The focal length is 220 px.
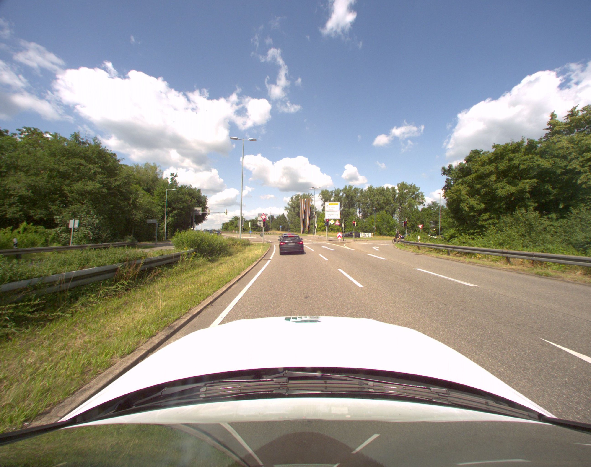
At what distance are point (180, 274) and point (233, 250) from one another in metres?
6.75

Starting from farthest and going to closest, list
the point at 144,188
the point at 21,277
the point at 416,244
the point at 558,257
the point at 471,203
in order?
the point at 144,188, the point at 471,203, the point at 416,244, the point at 558,257, the point at 21,277

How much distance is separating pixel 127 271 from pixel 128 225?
3351cm

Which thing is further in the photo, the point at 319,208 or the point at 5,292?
the point at 319,208

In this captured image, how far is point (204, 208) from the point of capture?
174ft

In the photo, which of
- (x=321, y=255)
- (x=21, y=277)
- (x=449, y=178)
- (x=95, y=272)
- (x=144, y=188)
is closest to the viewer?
(x=21, y=277)

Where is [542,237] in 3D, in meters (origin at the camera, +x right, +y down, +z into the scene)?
(17.04, 0.40, 15.51)

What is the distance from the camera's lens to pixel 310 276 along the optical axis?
765 centimetres

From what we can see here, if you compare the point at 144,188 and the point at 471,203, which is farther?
the point at 144,188

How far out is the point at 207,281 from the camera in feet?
21.4

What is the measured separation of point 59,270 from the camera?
3855 millimetres

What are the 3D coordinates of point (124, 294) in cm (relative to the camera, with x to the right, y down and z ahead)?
(-375, 133, 474)

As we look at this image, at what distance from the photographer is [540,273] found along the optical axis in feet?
26.1

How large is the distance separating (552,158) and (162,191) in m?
48.7

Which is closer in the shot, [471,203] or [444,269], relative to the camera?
[444,269]

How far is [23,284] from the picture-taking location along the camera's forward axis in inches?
128

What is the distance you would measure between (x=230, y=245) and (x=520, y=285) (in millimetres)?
13426

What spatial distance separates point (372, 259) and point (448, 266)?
3.47 m

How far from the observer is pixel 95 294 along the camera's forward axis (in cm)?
431

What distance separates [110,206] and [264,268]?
64.8 ft

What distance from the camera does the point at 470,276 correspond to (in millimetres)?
7802

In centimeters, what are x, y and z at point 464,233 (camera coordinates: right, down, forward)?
(1736, 12, 2327)

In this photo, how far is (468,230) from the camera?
23177mm
